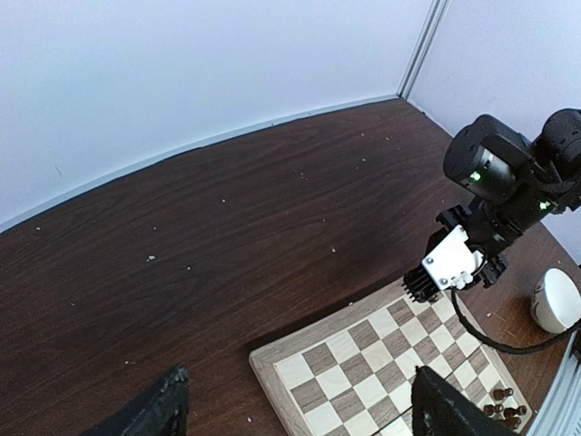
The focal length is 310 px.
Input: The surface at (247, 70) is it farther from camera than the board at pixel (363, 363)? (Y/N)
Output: Y
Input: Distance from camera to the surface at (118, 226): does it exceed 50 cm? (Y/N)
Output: N
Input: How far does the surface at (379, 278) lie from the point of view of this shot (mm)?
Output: 416
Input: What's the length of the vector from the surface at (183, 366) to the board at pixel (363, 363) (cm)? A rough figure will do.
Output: 20
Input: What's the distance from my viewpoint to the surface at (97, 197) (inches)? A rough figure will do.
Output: 16
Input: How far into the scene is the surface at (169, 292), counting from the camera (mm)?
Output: 352
